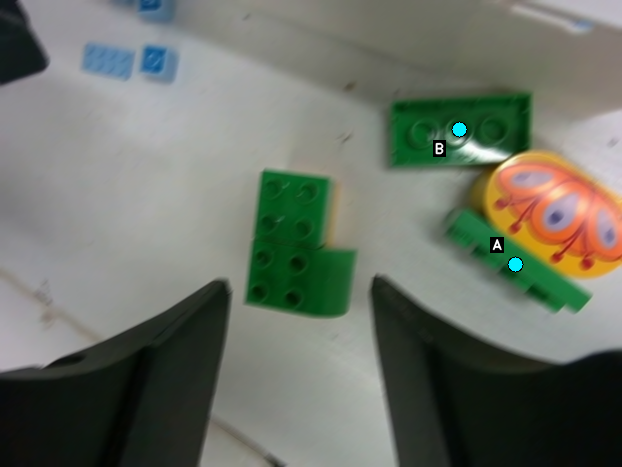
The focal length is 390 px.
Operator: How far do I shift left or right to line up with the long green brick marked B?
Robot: 3.0 in to the right.
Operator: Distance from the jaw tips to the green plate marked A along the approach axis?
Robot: Around 0.5 in.
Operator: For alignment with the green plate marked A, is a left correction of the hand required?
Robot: No.
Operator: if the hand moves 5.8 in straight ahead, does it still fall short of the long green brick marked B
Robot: No.
